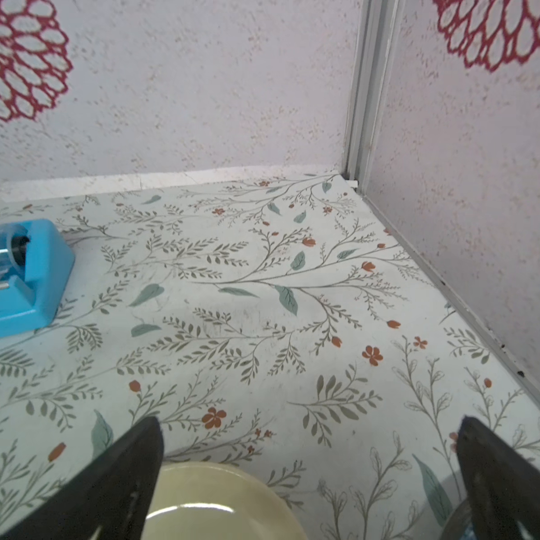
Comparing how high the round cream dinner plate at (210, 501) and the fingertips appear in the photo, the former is lower.
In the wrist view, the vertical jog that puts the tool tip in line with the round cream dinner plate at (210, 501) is 0.103 m down.
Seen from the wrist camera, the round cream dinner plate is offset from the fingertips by 0.058 m to the left.
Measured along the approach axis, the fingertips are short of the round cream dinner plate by 0.035 m.
